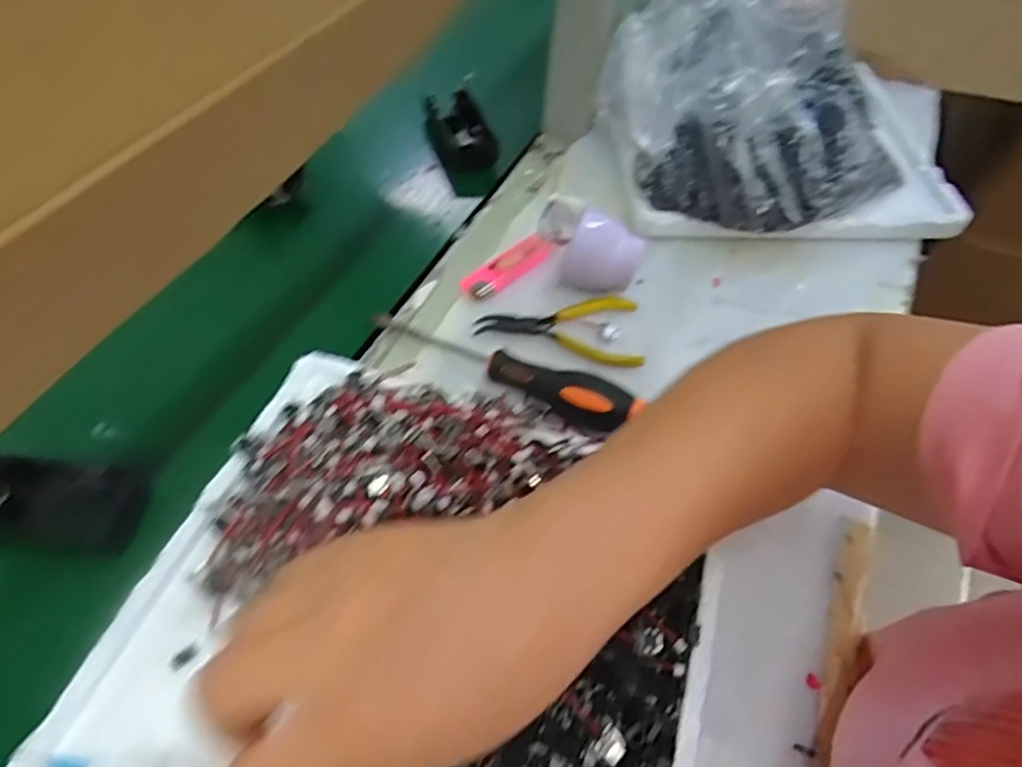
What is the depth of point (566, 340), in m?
0.443
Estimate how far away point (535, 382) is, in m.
0.393
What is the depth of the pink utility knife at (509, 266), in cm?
46.4
